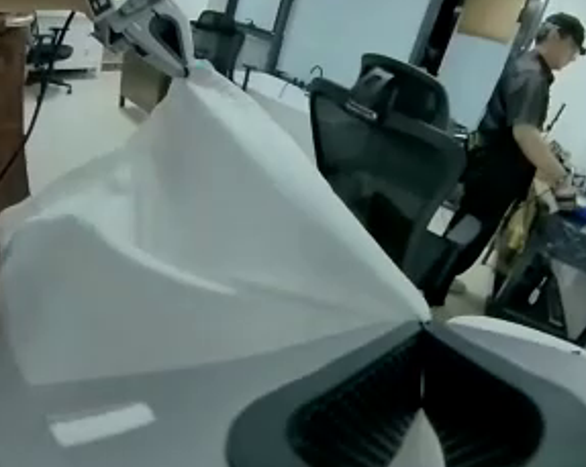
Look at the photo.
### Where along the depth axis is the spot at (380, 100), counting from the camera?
65.5 centimetres

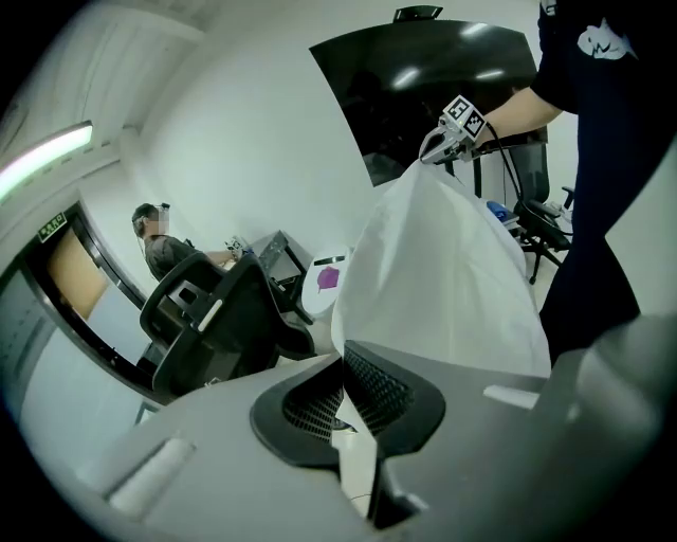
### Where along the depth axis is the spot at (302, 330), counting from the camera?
78.5 centimetres

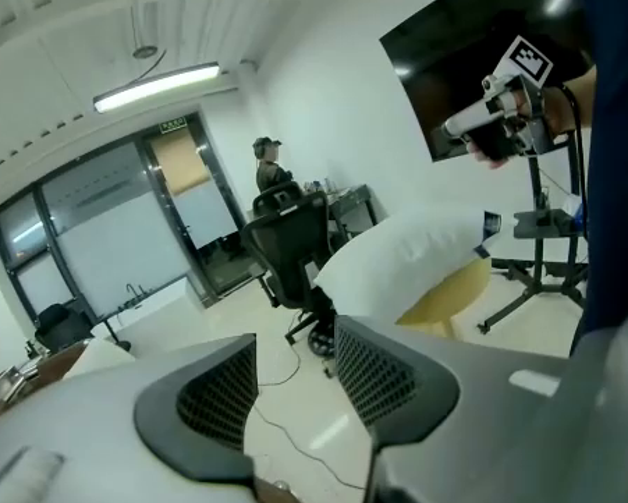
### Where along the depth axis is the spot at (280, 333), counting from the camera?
184.2 centimetres

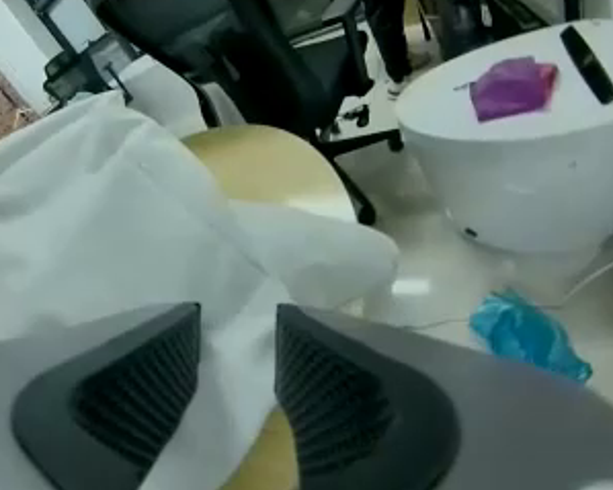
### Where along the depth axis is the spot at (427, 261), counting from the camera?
98.6 centimetres

